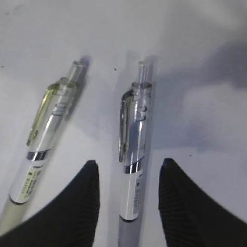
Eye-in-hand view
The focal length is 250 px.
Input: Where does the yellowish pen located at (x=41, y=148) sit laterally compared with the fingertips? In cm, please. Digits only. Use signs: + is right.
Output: -4.8
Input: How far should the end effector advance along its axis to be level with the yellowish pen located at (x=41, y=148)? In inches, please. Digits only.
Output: 1.0
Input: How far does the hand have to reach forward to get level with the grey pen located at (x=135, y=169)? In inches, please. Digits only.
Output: 0.7
